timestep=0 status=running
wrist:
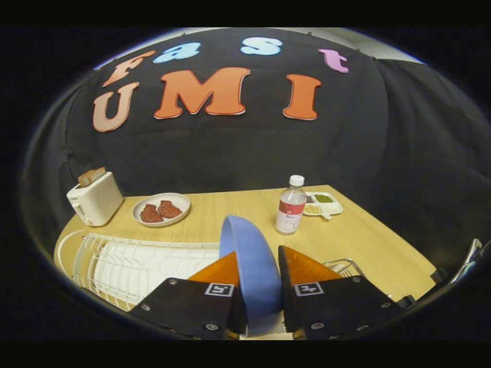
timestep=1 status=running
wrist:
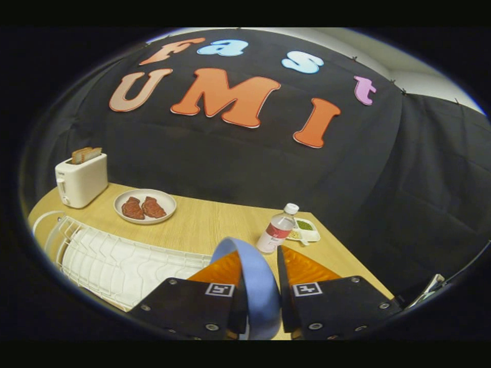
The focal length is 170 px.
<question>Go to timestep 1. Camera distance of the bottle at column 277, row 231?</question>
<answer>approximately 14.2 inches</answer>
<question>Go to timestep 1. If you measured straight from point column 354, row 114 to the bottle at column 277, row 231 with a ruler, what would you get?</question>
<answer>approximately 25.8 inches</answer>
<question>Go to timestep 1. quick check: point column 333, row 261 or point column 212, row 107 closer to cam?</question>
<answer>point column 333, row 261</answer>
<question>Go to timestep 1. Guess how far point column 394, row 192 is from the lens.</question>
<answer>approximately 24.4 inches</answer>
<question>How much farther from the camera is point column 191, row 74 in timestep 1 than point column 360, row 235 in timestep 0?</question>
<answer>2.6 inches</answer>
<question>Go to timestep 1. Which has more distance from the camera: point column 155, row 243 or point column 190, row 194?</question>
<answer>point column 190, row 194</answer>
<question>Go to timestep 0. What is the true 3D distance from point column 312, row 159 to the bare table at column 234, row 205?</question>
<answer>approximately 15.1 inches</answer>
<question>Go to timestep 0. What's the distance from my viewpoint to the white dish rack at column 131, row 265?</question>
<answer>approximately 10.4 inches</answer>
